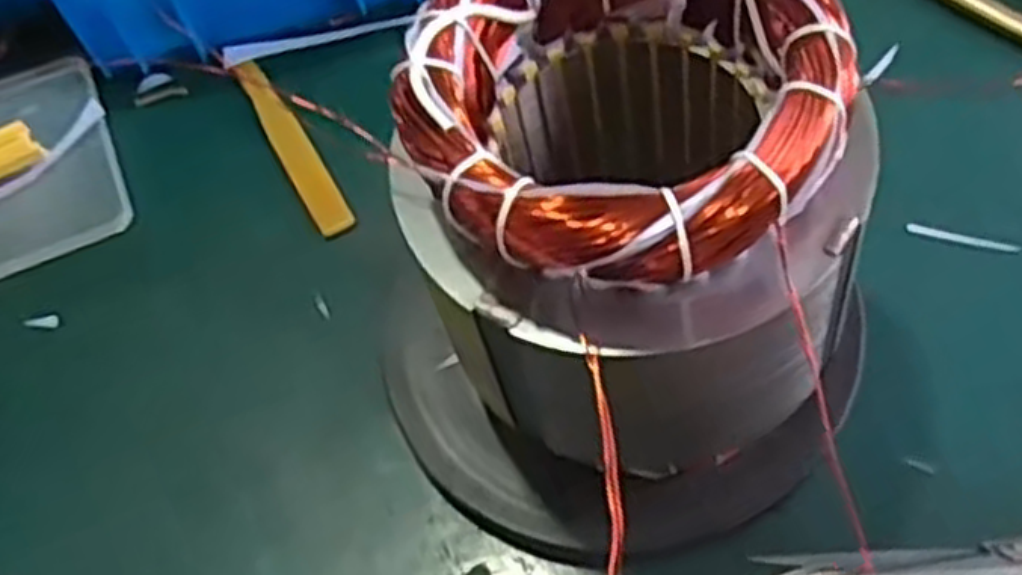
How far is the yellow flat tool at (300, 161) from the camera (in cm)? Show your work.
Edges: (245, 62), (342, 234)
Real span parallel to the image plane ≈ 9.5 cm
Span in pixels = √((342 - 245)² + (234 - 62)²) = 197 px
Focal length ≈ 1080 px
Distance from the camera = focal length × real span / span in pixels = 1080 × 9.5 / 197 = 52.1 cm
